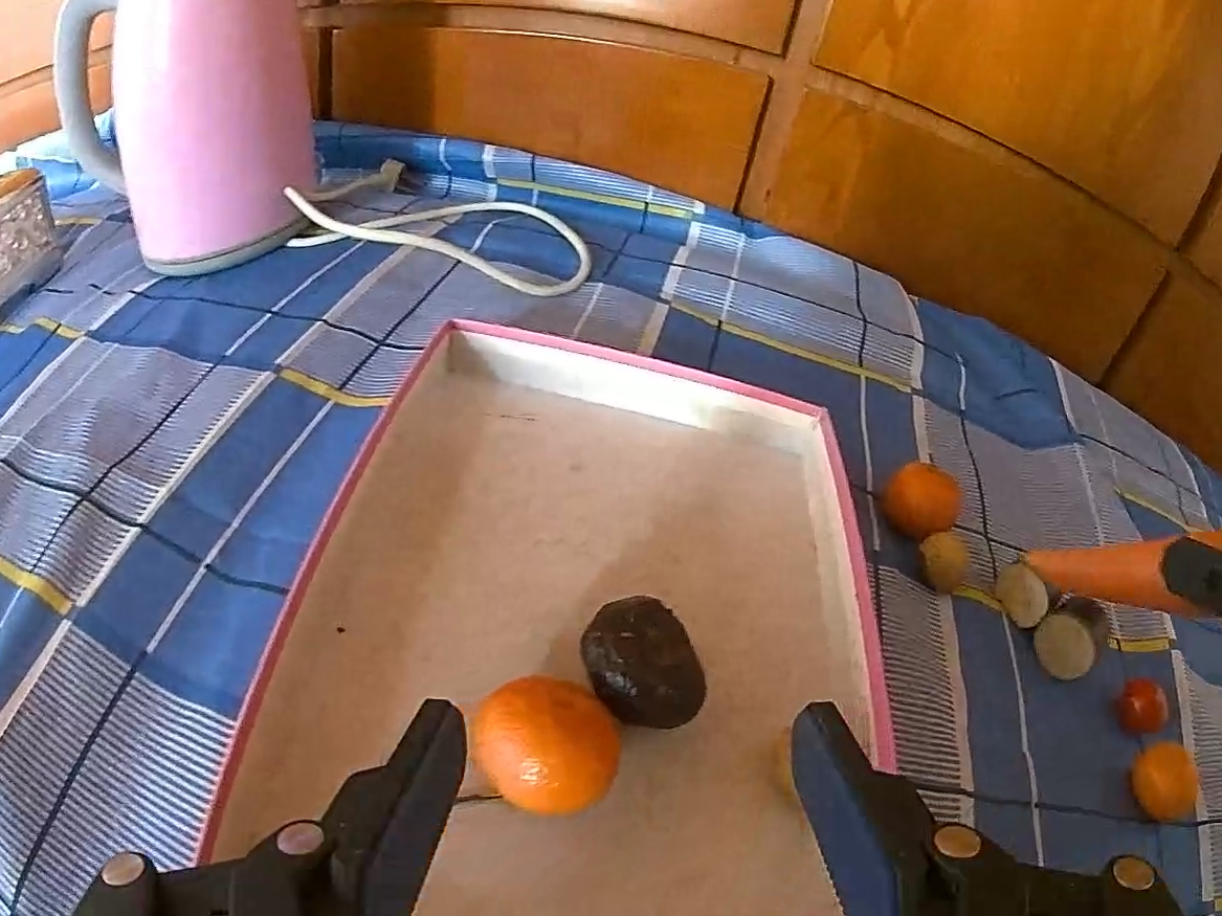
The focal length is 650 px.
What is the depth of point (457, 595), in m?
0.218
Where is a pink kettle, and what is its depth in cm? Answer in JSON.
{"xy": [209, 64], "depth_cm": 23.8}
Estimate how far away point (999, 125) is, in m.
0.350
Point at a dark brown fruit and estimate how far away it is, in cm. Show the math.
Pixel: (645, 673)
Edges: (613, 602), (670, 728)
Span in pixels = √((670 - 613)² + (728 - 602)²) = 138 px
Real span ≈ 4.2 cm
Distance = focal length × real span / span in pixels = 650 × 4.2 / 138 = 19.8 cm
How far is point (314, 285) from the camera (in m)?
0.331
